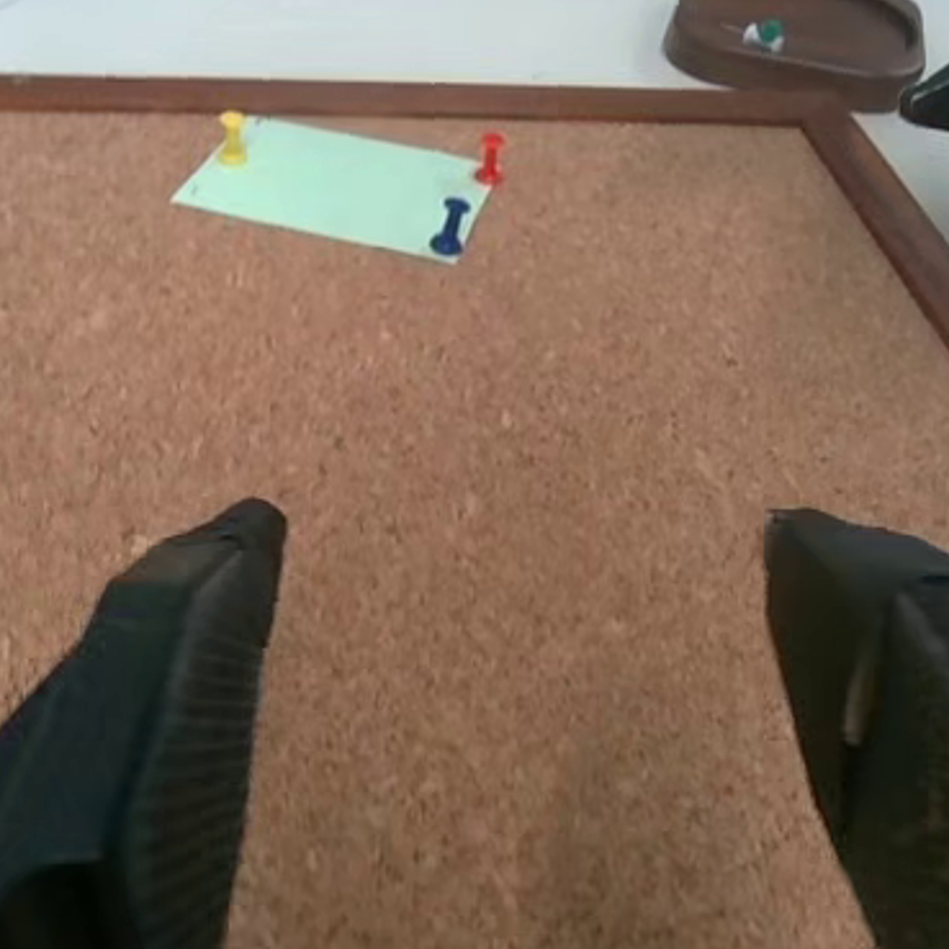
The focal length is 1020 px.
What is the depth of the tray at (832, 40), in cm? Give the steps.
Real size ≈ 8.8 cm
Edges: (674, 12), (924, 57)
Size in the image = √((924 − 674)² + (57 − 12)²) = 254 px
Depth = focal length × real size / size in the image = 1020 × 8.8 / 254 = 35.3 cm
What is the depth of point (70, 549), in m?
0.18
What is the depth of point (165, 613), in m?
0.08
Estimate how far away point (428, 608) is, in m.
0.18
